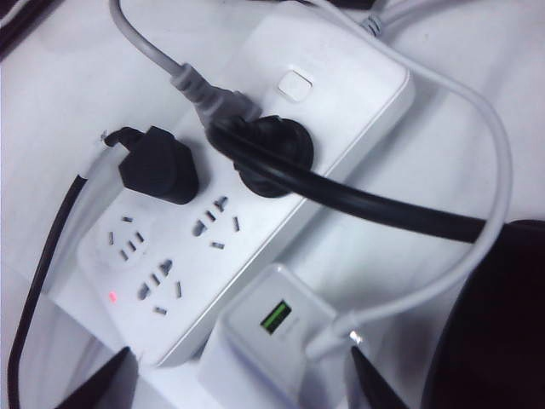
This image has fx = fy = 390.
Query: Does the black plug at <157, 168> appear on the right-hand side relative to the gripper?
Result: Nope.
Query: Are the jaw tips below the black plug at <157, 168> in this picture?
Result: Yep.
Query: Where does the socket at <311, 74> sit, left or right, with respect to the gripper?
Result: Right.
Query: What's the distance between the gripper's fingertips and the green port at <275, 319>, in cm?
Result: ~3 cm.
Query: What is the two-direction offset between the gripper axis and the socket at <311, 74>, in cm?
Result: Right by 2 cm, up by 4 cm.
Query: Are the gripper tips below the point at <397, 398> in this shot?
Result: Nope.
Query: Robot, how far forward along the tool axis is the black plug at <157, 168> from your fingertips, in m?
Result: ~0.11 m.
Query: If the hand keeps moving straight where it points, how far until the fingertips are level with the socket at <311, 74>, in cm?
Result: ~13 cm.
